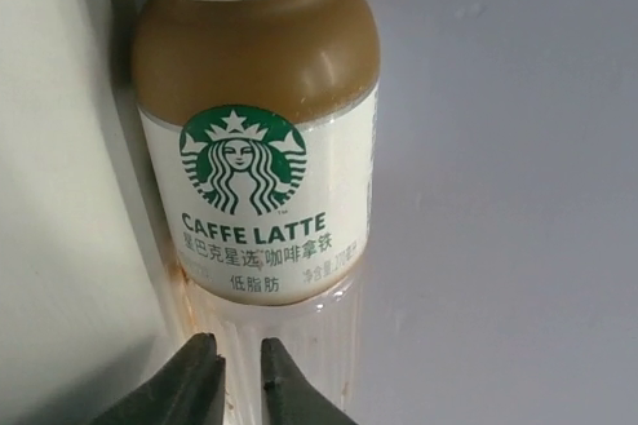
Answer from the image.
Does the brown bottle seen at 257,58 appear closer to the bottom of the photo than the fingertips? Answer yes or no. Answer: no
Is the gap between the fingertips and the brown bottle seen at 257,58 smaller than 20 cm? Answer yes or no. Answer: yes
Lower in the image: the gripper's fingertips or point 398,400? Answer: point 398,400
